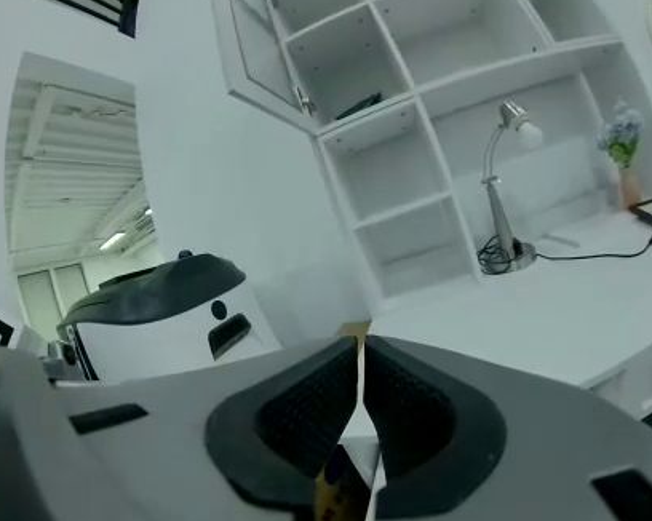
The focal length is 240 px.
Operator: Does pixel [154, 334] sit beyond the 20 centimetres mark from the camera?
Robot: yep
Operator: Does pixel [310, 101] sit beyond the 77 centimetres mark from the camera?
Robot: nope
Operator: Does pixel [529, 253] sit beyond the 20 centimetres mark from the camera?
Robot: yep
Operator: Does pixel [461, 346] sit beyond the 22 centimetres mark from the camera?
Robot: yep
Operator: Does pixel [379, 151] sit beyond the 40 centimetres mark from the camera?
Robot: yep
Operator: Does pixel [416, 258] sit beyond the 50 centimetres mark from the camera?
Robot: yep
